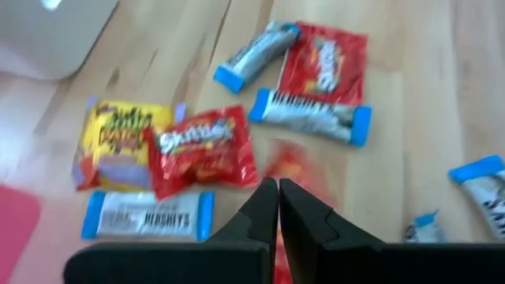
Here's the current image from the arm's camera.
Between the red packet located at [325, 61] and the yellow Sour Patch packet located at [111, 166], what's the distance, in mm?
194 millimetres

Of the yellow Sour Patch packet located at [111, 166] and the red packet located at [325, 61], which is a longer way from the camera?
the red packet

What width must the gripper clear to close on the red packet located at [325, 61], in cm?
7.0 centimetres

